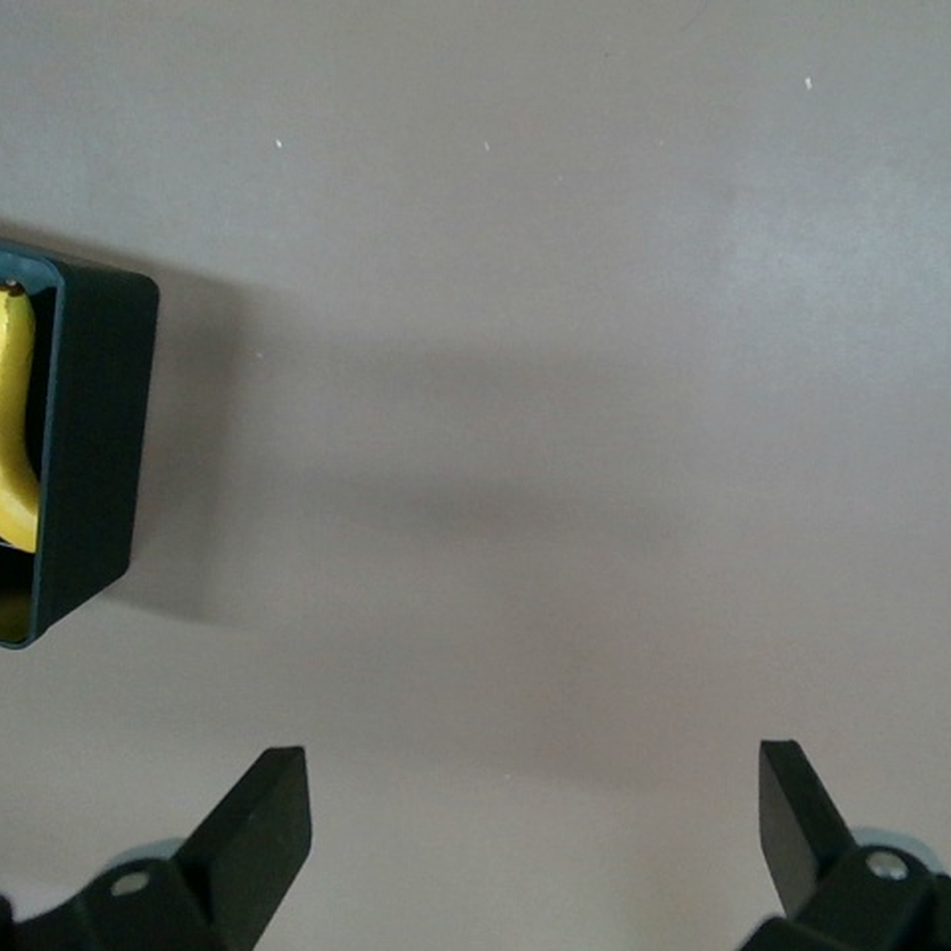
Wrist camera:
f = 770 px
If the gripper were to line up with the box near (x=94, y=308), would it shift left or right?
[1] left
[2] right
1
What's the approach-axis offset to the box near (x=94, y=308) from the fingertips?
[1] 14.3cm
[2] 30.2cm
2
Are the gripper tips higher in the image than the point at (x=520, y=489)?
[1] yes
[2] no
2
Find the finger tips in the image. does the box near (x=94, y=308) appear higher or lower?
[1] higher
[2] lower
1
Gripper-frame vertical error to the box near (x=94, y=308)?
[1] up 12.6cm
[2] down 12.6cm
1
